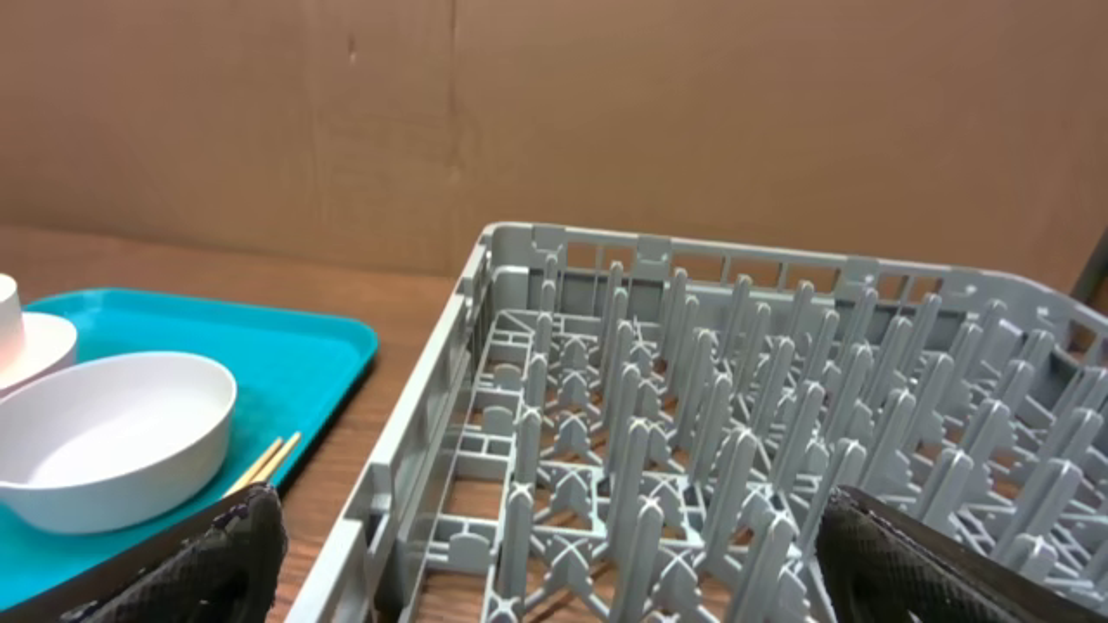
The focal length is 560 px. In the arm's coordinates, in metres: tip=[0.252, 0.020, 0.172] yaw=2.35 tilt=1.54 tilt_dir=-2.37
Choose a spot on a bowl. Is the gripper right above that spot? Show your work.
Bowl: pixel (116, 424)
Where the gripper would land: below the picture
Gap right in the picture ≈ -0.257 m
Gap up in the picture ≈ 0.208 m
Picture right, in the arm's axes = (cos(yaw), sin(yaw)) = (cos(2.35), sin(2.35)) = (-0.703, 0.711)
Picture up, in the arm's axes = (-sin(yaw), cos(yaw)) = (-0.711, -0.703)
Move = gap right × picture right + gap up × picture up = -0.257 × (-0.703, 0.711) + 0.208 × (-0.711, -0.703) = (0.033, -0.329) m
Target = tip + move = (0.252, 0.020) + (0.033, -0.329) = (0.285, -0.309) m
Distance to move = √(0.033² + (-0.329)²) = 0.331 m
Lined up (within 0.02 m)? 0.331 ≥ 0.02, so no
